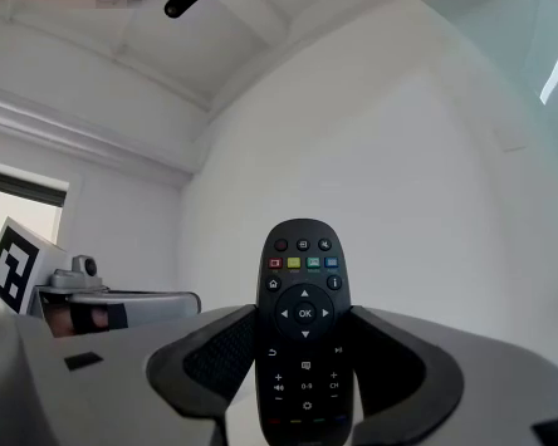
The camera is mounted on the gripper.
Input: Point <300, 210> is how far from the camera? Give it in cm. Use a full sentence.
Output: The camera is separated from point <300, 210> by 78.2 cm.
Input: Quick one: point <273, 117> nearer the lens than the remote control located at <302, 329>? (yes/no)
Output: no
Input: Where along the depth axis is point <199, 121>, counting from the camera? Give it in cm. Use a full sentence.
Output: From where the picture was taken, point <199, 121> is about 209.7 cm away.
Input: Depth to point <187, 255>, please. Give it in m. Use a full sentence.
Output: The distance between the lens and point <187, 255> is 1.488 m.
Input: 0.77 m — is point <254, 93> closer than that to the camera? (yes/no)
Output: no
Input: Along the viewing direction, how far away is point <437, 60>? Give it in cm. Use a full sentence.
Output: The z-distance from the camera to point <437, 60> is 43.7 cm.
